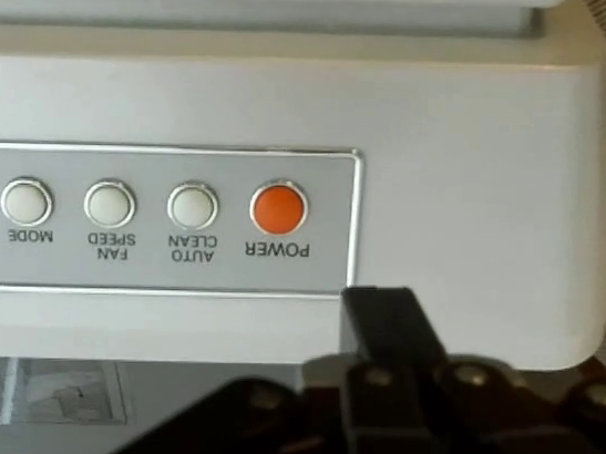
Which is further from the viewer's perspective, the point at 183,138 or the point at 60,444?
the point at 60,444

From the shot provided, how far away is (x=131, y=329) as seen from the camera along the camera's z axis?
0.866ft

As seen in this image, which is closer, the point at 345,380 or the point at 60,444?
the point at 345,380

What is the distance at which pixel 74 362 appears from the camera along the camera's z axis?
30.1cm

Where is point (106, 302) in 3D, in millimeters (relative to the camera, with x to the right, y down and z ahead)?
(-64, 25, 260)

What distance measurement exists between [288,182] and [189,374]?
0.099 m

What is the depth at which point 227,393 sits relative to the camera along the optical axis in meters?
0.121

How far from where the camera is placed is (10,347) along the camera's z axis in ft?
0.863

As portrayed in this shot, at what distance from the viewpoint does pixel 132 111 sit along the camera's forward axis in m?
0.239

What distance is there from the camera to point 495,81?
0.245 meters

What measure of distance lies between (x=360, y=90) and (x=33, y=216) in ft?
0.352

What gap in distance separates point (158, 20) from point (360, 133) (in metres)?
0.070

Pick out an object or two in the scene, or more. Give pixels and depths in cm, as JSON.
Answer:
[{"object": "AUTO CLEAN button", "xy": [194, 207], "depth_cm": 25.0}, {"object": "orange power button", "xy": [277, 210], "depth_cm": 25.3}]

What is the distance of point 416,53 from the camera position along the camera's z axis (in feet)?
0.805

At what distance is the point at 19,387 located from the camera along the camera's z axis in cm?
31.3

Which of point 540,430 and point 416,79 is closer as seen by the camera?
point 540,430

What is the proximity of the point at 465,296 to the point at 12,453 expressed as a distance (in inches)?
8.37

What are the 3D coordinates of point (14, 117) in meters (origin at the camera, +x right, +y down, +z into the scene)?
(-0.086, -0.033, 0.237)
